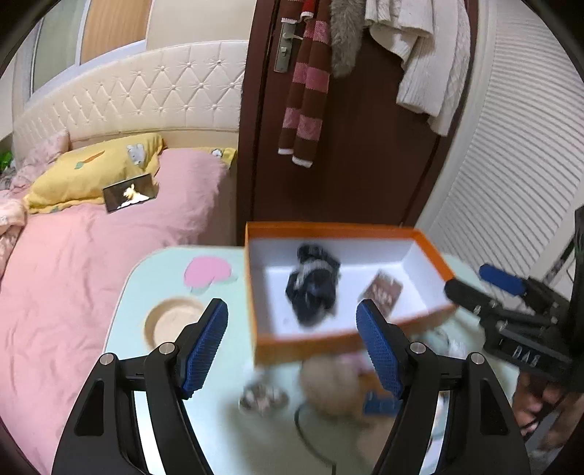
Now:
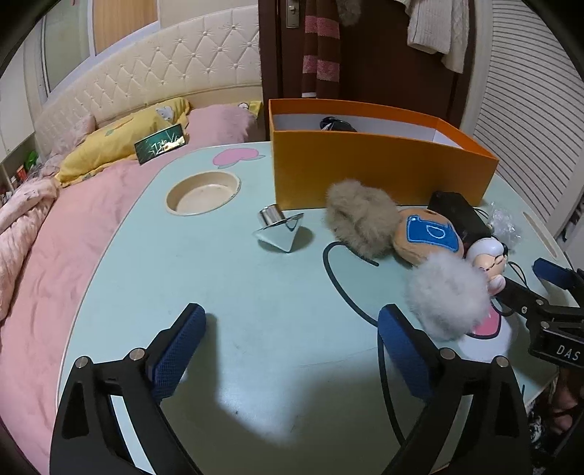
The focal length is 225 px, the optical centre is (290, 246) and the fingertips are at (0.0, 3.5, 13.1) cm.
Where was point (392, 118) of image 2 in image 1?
[367, 236]
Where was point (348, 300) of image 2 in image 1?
[313, 451]
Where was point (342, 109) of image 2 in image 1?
[320, 233]
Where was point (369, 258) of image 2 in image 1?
[331, 419]
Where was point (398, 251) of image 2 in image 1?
[354, 418]
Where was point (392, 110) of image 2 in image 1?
[372, 230]
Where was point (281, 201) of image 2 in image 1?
[258, 365]
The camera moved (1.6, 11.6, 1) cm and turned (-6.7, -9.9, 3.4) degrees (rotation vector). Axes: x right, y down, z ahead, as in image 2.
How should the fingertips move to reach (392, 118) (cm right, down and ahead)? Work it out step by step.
Match in image 1: (367, 236)
Lens distortion: too large to triangulate
Estimated depth ≈ 23.6 cm
Right of the camera ≈ 13.1 cm
Down from the camera ≈ -16.6 cm
From the fingertips = (right, down, depth) - fingertips = (13.1, -16.6, 23.6) - (0.0, 3.5, 13.1) = (13.1, -20.1, 10.5) cm
Between the fingers? no
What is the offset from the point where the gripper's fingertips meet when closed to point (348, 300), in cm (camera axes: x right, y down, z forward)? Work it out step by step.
Match in image 1: (313, 451)
Lens distortion: too large to triangulate
Estimated depth ≈ 12.4 cm
Right of the camera ≈ 3.3 cm
Down from the camera ≈ 3.1 cm
From the fingertips = (right, down, depth) - fingertips = (3.3, 3.1, 12.4) - (0.0, 3.5, 13.1) = (3.3, -0.4, -0.7) cm
Between the fingers? maybe
